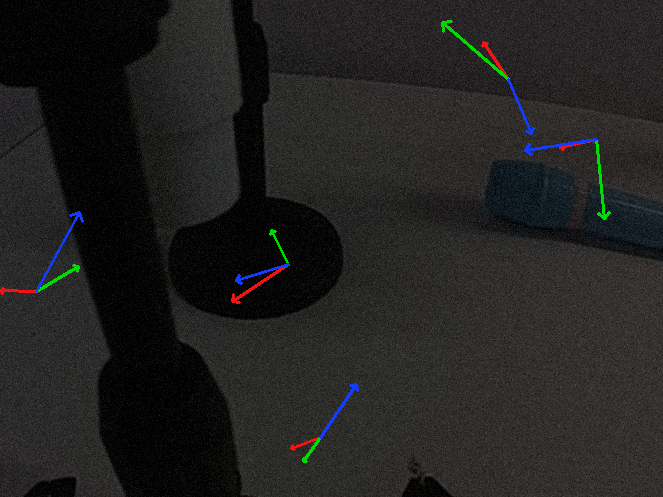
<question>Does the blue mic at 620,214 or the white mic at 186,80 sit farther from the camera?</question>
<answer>blue mic</answer>
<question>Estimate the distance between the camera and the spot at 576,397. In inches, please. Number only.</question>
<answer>10.8</answer>
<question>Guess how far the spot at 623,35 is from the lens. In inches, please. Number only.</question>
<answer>23.0</answer>
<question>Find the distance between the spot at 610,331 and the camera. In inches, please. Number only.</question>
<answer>12.4</answer>
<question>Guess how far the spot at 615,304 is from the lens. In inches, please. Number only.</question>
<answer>13.1</answer>
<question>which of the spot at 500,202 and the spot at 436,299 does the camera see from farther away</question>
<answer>spot at 500,202</answer>
